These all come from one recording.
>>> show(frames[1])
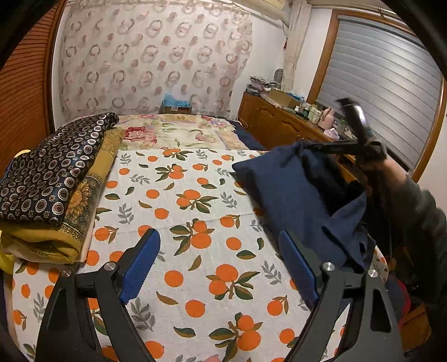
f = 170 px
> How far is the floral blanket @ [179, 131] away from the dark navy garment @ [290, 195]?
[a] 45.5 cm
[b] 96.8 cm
b
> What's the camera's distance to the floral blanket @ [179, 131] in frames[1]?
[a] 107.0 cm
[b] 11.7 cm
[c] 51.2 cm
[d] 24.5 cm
a
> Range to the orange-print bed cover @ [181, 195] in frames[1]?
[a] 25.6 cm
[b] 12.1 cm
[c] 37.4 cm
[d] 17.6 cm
a
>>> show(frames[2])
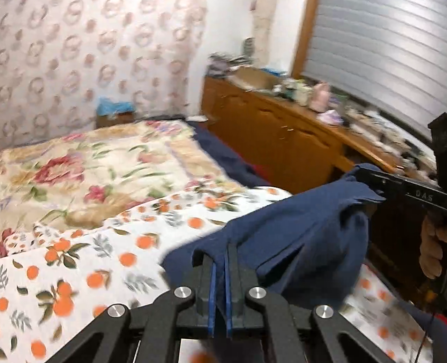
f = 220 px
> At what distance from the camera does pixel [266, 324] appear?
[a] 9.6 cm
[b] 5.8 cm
b
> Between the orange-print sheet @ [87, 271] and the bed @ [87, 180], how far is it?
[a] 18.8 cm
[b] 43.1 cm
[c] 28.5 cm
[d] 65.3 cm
d
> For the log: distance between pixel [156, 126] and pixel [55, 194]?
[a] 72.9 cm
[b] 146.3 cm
a
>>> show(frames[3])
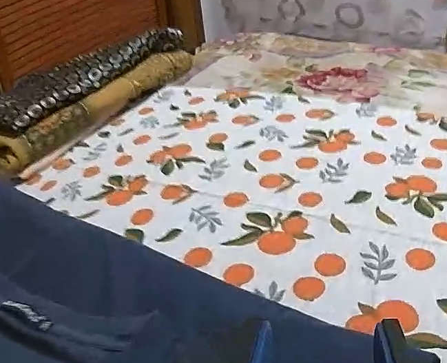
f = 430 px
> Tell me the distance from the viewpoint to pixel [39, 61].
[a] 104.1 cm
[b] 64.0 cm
a
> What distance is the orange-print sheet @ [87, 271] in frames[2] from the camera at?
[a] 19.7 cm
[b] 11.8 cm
a
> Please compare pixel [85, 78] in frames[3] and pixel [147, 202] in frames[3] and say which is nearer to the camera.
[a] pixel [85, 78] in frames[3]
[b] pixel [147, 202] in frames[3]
b
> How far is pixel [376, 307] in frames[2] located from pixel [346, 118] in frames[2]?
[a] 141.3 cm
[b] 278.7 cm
a
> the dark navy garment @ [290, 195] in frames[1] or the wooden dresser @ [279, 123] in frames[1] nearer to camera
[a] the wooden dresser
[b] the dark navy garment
b
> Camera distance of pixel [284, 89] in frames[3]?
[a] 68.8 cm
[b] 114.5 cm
b
